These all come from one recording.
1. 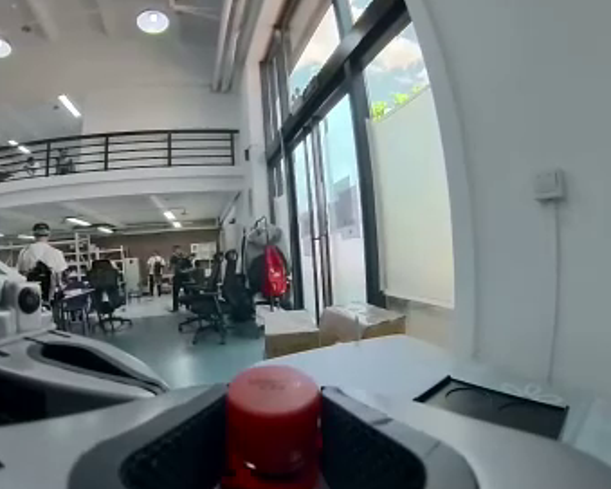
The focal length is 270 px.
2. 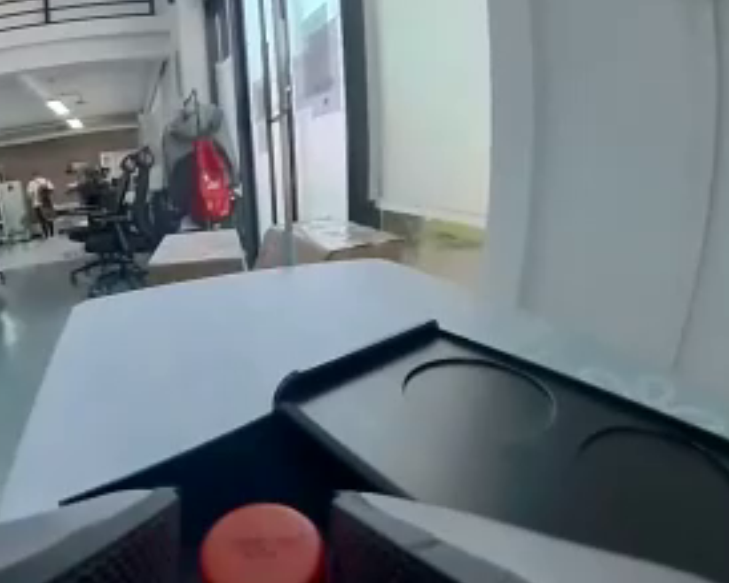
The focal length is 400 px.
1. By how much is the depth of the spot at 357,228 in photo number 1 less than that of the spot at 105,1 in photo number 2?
111cm
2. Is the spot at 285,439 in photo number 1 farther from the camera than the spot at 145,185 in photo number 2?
no
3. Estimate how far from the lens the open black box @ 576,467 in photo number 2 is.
17cm
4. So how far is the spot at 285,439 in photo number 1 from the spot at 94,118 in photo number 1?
618cm
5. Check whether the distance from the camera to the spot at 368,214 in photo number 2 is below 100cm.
no
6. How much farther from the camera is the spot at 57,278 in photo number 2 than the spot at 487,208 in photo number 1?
227cm
